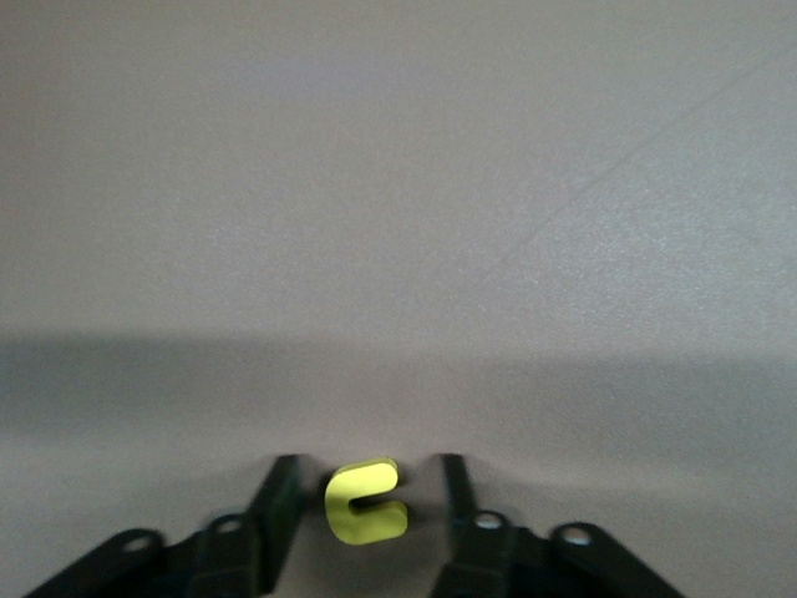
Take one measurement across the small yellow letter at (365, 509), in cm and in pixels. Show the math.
Actual span ≈ 2.5 cm
Endpoints: (356, 464), (373, 542)
Span in the image = √((373 - 356)² + (542 - 464)²) = 80 px
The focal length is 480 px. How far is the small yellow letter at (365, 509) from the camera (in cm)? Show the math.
Depth = focal length × actual span / span in the image = 480 × 2.5 / 80 = 15.0 cm
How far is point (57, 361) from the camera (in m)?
0.165
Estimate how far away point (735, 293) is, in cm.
15.9
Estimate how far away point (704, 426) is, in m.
0.158
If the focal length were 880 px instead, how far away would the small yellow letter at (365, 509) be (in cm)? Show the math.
Depth = focal length × actual span / span in the image = 880 × 2.5 / 80 = 27.5 cm
